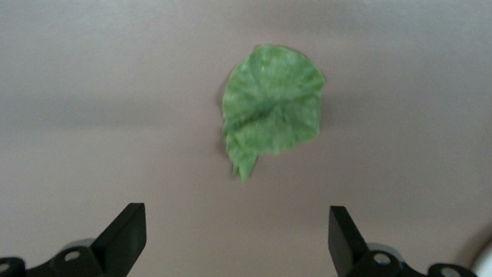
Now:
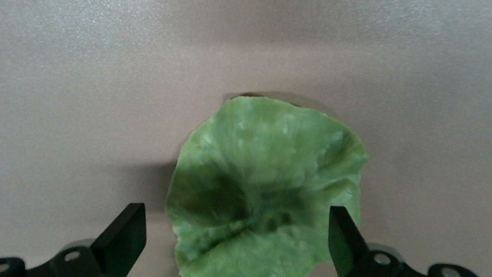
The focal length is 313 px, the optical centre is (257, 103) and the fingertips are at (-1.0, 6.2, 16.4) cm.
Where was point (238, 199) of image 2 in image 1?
[259, 98]
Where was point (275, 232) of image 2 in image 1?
[276, 117]
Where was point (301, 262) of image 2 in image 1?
[288, 136]
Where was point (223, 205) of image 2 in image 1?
[251, 102]
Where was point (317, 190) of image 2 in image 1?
[299, 97]
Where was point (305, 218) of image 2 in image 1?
[291, 111]
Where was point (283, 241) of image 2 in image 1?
[280, 123]
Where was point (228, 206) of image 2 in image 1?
[253, 102]
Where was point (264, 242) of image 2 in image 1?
[271, 122]
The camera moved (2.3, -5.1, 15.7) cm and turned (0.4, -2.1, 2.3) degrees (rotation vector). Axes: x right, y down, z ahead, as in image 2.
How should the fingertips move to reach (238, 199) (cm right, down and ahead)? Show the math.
Match in image 1: (259, 98)
Lens distortion: small
Without the rotation = (259, 98) rotated by (-0.4, 2.1, -2.3) degrees = (270, 100)
Parallax in y = 100 - 199 = -99 px
Pixels from centre = 100 - 103 = -3 px
Depth = (focal length * move down - pixels from centre * move ahead) / parallax = (313 * (-5.1) - (-3) * 15.7) / (-99) = (-1596.3 - (-47.1)) / (-99) = -1549.2 / (-99) = 15.6 cm
Right of the camera = (x - centre x) * depth / focal length = (238 - 257) * 15.6 / 313 = -0.9 cm
Down from the camera = (y - centre y) * depth / focal length = (199 - 103) * 15.6 / 313 = 4.8 cm
Offset = (right, down, depth) - fingertips = (-0.9, 4.8, 15.6) - (-1.0, 6.2, 16.4) = (0.1, -1.4, -0.8) cm
Between the fingers? maybe
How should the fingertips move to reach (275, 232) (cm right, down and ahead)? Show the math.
Match in image 1: (276, 117)
Lens distortion: small
Without the rotation = (276, 117) rotated by (-0.4, 2.1, -2.3) degrees = (288, 118)
Parallax in y = 118 - 232 = -114 px
Pixels from centre = 118 - 103 = 15 px
Depth = (focal length * move down - pixels from centre * move ahead) / parallax = (313 * (-5.1) - 15 * 15.7) / (-114) = (-1596.3 - 235.5) / (-114) = -1831.8 / (-114) = 16.1 cm
Right of the camera = (x - centre x) * depth / focal length = (275 - 257) * 16.1 / 313 = 0.9 cm
Down from the camera = (y - centre y) * depth / focal length = (232 - 103) * 16.1 / 313 = 6.6 cm
Offset = (right, down, depth) - fingertips = (0.9, 6.6, 16.1) - (-1.0, 6.2, 16.4) = (1.9, 0.4, -0.3) cm
Between the fingers? yes
